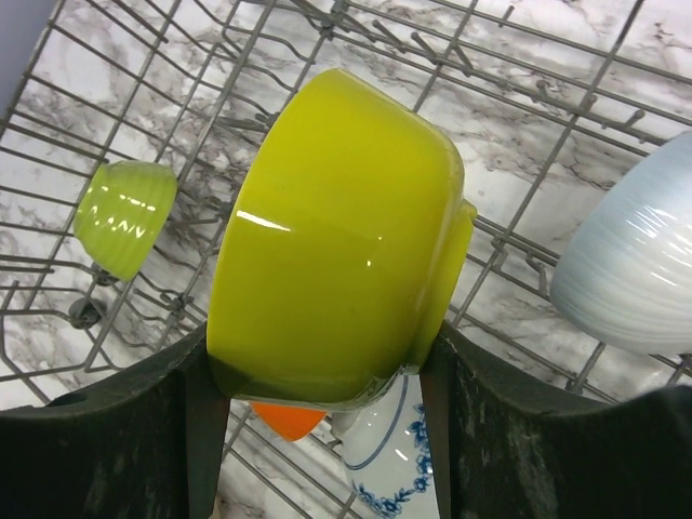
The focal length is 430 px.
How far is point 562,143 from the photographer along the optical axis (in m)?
0.332

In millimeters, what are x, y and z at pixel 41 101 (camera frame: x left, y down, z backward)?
(389, -204, -529)

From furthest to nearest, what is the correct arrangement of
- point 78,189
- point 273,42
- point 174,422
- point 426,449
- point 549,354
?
point 78,189
point 273,42
point 549,354
point 426,449
point 174,422

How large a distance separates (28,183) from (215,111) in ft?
0.935

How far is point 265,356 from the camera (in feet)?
0.332

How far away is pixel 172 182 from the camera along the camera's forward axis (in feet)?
1.139

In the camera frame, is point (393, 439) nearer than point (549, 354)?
Yes

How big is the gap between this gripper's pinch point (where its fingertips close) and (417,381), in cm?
10.4

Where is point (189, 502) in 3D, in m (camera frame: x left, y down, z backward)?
(0.041, 0.061, -0.107)

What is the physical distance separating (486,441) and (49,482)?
0.243 ft

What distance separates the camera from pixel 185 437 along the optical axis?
104 mm

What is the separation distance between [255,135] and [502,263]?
0.266 m

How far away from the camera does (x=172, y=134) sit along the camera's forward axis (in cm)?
45.8

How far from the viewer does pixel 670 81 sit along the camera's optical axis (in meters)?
0.317

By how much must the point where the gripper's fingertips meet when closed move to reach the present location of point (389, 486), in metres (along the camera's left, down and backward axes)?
(-0.027, 0.099, -0.074)

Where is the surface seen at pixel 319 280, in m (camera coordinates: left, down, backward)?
(0.007, 0.004, -0.095)

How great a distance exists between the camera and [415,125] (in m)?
0.111

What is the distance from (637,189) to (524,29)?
0.236 metres

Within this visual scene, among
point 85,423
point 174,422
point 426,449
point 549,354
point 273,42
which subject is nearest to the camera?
point 85,423

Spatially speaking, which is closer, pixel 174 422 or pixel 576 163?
pixel 174 422

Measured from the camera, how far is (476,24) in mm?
368

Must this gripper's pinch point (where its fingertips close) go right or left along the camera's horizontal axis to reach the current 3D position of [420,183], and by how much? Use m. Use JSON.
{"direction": "right", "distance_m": 0.023}

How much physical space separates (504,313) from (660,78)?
0.214m

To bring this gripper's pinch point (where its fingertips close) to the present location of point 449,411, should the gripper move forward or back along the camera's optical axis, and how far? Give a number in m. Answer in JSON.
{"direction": "back", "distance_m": 0.044}

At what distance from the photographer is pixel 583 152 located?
0.330 metres

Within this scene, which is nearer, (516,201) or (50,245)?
(516,201)

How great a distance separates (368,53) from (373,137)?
1.117 ft
